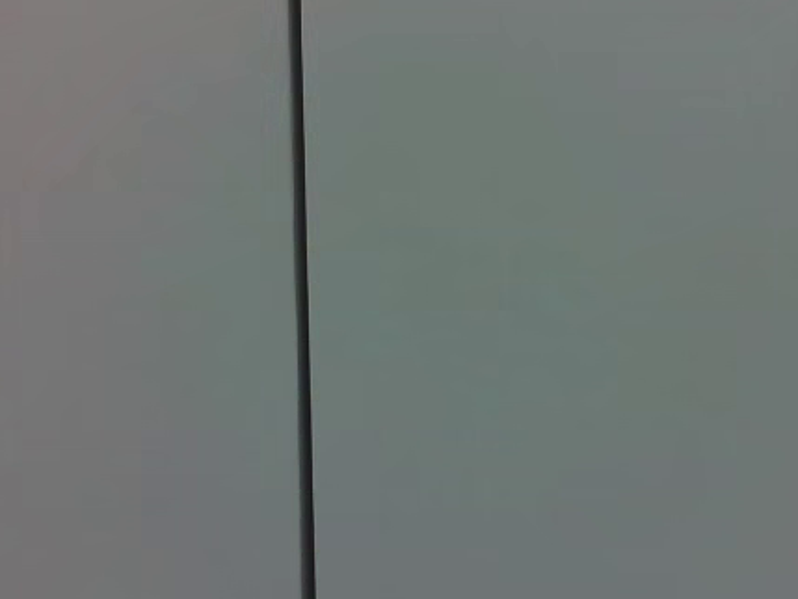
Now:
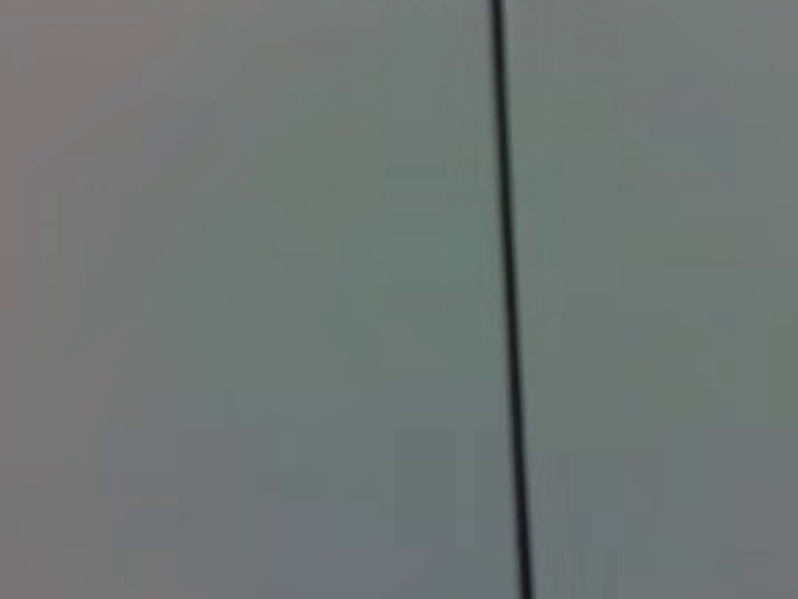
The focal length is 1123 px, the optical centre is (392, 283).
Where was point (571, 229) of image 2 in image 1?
[356, 234]
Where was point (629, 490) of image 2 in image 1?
[407, 486]
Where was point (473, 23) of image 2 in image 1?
[266, 34]
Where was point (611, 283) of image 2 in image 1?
[392, 287]
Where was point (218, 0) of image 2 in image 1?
[16, 1]
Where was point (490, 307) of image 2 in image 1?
[278, 309]
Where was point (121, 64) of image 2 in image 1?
out of view
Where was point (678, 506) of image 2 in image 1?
[451, 502]
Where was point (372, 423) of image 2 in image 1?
[162, 422]
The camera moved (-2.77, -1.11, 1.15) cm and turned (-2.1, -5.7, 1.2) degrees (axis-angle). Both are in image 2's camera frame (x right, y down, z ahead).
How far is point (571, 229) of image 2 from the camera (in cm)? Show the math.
Match in image 1: (356, 234)
Lens distortion: small
With the camera's turn undone = (356, 234) rotated by (2.1, 5.7, -1.2) degrees = (466, 192)
Shift in x = 466 - 571 = -105 px
Pixels from centre = 466 - 392 = 74 px
Depth = (focal length · move right - pixels from centre · move ahead) / shift = (1123 · (-2.77) - 74 · 1.15) / (-105) = (-3110.71 - 85.1) / (-105) = -3195.81 / (-105) = 30.4 cm
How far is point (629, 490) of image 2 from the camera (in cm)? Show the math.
Match in image 1: (407, 486)
Lens distortion: small
With the camera's turn undone = (407, 486) rotated by (2.1, 5.7, -1.2) degrees = (523, 443)
Shift in x = 523 - 629 = -106 px
Pixels from centre = 523 - 392 = 131 px
Depth = (focal length · move right - pixels from centre · move ahead) / shift = (1123 · (-2.77) - 131 · 1.15) / (-106) = (-3110.71 - 150.65) / (-106) = -3261.36 / (-106) = 30.8 cm
